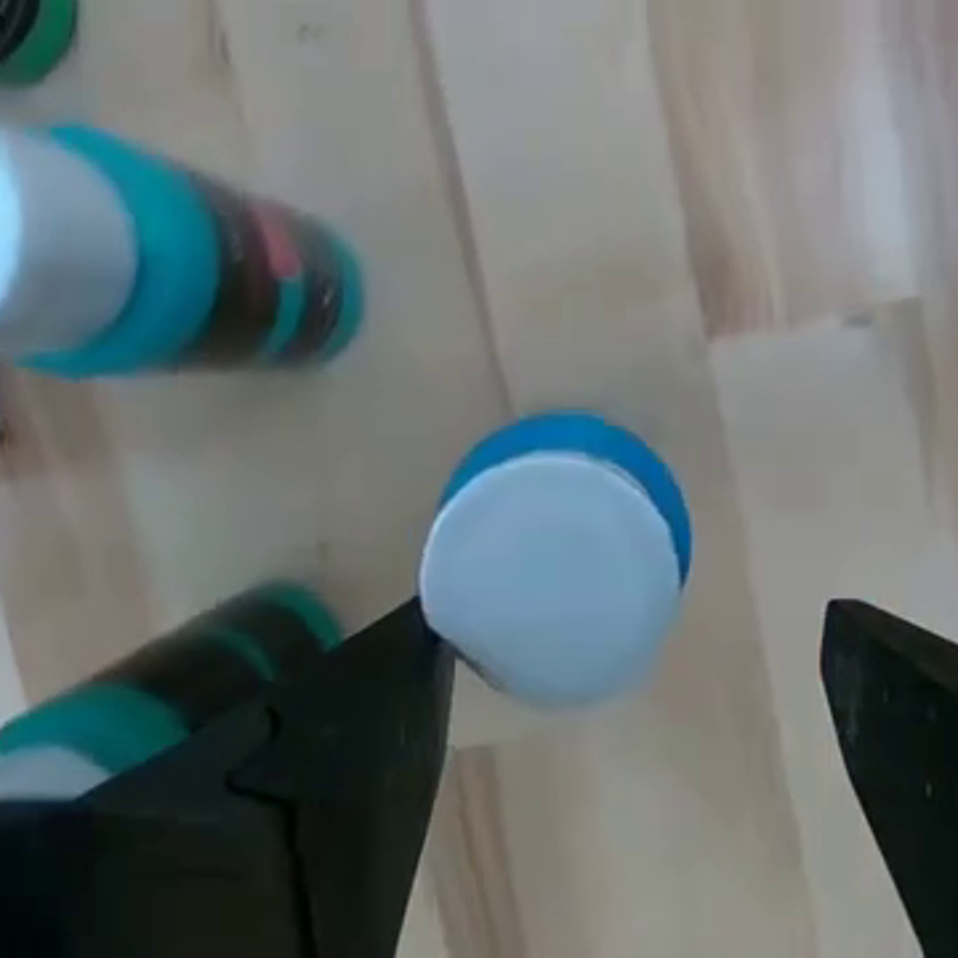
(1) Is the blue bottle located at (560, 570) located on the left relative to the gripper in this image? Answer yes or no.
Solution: yes
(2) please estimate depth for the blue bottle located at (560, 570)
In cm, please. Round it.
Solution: Approximately 9 centimetres.
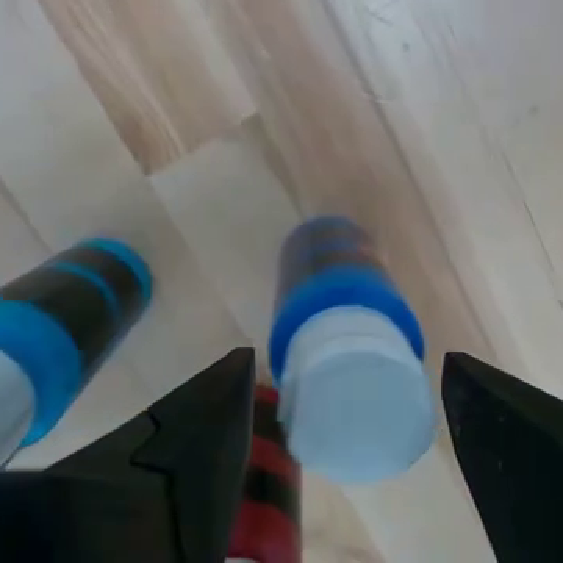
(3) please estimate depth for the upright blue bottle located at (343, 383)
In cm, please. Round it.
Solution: Approximately 8 centimetres.
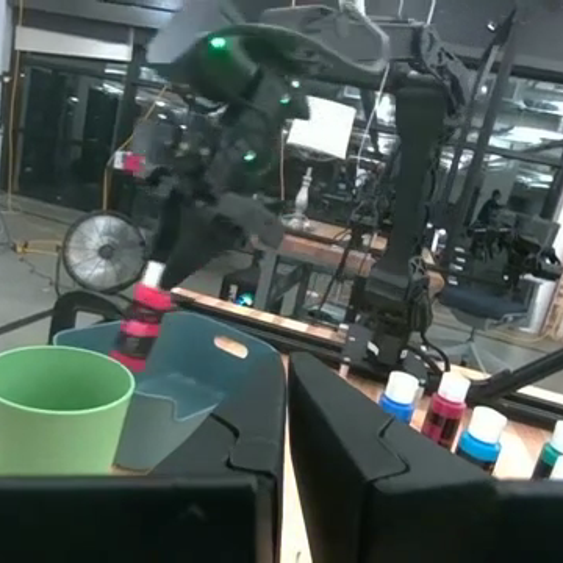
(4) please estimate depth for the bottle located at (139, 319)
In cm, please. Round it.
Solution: Approximately 45 centimetres.
